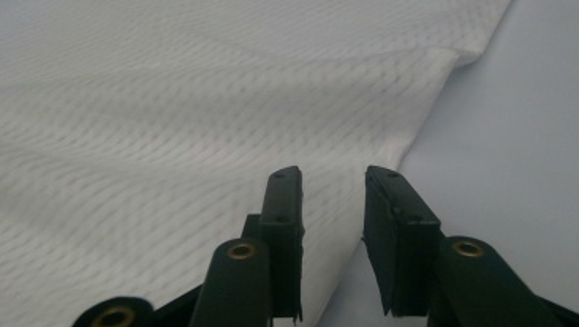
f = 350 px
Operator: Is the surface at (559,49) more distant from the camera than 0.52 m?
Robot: no
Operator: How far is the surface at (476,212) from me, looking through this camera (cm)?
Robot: 15.5 cm
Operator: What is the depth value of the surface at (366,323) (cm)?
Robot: 13.3 cm
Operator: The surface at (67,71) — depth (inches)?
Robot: 9.6 in
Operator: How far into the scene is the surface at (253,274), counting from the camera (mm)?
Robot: 64 mm
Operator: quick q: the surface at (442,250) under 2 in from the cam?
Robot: no
